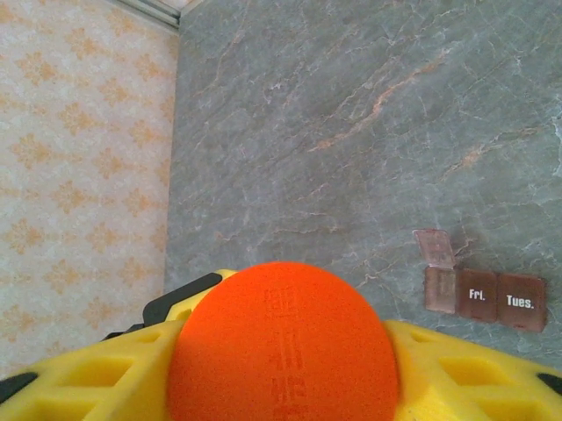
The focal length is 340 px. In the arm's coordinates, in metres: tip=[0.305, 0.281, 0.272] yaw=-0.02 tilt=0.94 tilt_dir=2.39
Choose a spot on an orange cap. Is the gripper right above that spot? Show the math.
Orange cap: at (281, 343)
Going straight down, the gripper lands at: (285, 336)
Offset right in the image: about 0.012 m
Offset up in the image: about 0.003 m
Image right, in the arm's axes = (cos(yaw), sin(yaw)) = (cos(-0.02), sin(-0.02)) = (1.000, -0.020)
Image up, in the arm's axes = (-sin(yaw), cos(yaw)) = (0.020, 1.000)
Move = offset right * image right + offset up * image up = 0.012 * (1.000, -0.020) + 0.003 * (0.020, 1.000) = (0.012, 0.003) m
Target = tip + move = (0.305, 0.281) + (0.012, 0.003) = (0.317, 0.284) m
Distance to move = sqrt(0.012^2 + 0.003^2) = 0.012 m
Lined up (within 0.02 m)? 0.012 < 0.02, so yes
